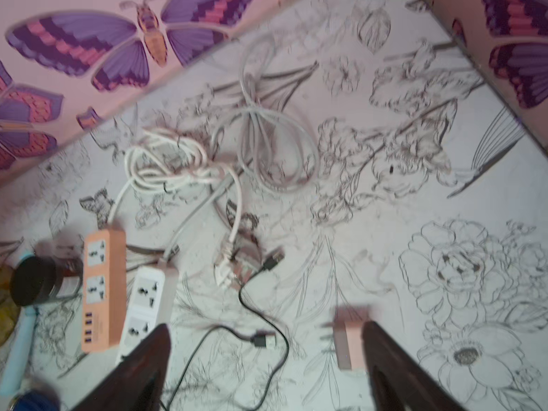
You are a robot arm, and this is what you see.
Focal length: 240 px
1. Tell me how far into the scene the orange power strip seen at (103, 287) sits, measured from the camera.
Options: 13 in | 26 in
13 in
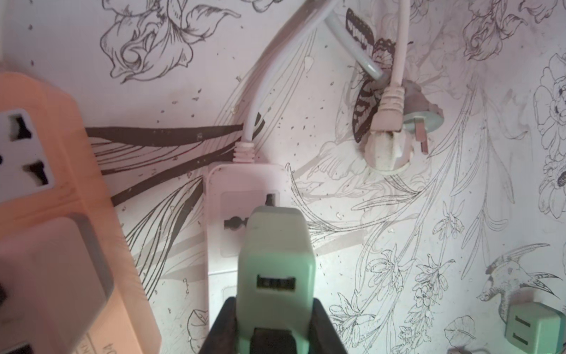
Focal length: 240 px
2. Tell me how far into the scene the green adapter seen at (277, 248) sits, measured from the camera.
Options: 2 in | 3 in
3 in
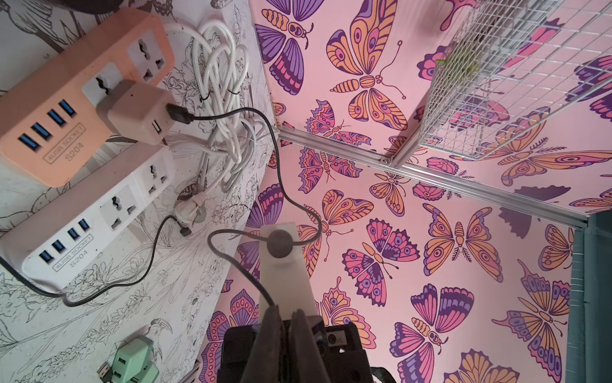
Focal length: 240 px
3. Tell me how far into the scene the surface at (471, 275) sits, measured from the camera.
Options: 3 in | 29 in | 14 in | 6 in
29 in
